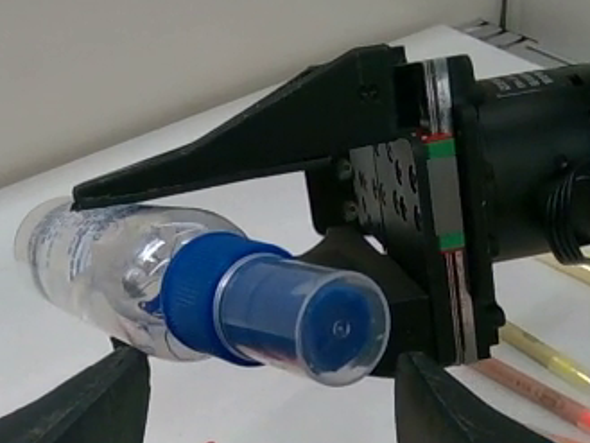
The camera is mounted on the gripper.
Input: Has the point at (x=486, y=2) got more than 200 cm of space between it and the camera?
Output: no
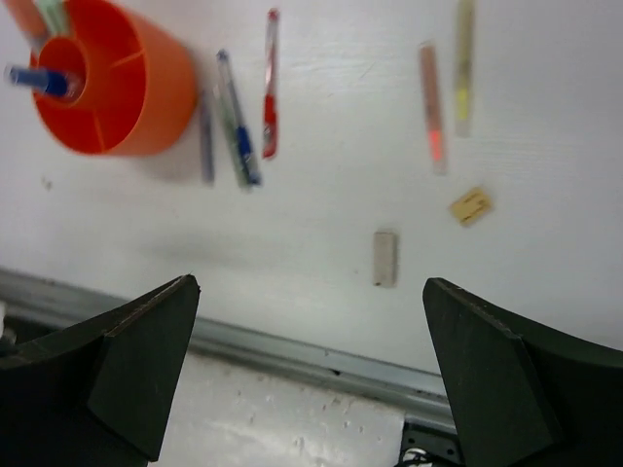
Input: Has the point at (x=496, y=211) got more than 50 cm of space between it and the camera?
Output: no
